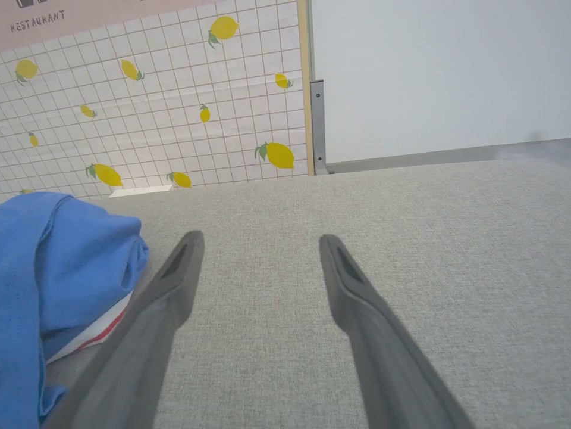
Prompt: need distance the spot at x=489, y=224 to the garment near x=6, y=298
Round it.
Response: Around 39 centimeters, point to point.

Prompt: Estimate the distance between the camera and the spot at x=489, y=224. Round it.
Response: Roughly 29 centimeters.

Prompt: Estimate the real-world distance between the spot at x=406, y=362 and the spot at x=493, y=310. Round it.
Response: 19 centimeters or so.

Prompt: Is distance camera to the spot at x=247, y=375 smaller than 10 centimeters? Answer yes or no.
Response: no

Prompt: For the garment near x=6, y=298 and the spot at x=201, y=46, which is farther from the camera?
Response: The spot at x=201, y=46 is the farther one.

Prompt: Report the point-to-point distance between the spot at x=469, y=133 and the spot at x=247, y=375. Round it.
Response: Around 117 centimeters, point to point.

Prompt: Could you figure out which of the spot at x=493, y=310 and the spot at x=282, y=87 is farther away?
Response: Probably the spot at x=282, y=87.

